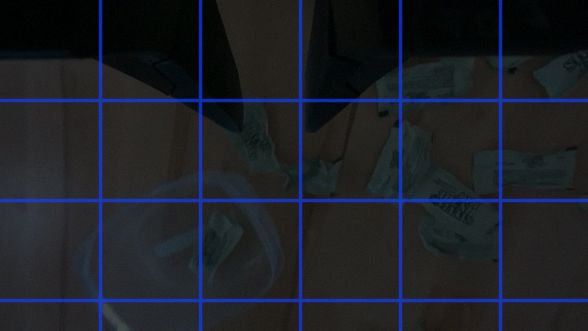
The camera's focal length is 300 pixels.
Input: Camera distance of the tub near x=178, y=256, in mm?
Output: 251 mm
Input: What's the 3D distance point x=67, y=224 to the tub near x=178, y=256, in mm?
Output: 108 mm
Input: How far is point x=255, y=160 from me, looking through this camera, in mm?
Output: 217 mm
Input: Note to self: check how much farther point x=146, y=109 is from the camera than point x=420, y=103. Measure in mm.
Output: 34 mm
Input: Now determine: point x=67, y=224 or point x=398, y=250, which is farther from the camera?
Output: point x=67, y=224
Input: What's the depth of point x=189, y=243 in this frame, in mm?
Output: 246 mm
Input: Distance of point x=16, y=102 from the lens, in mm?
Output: 246 mm
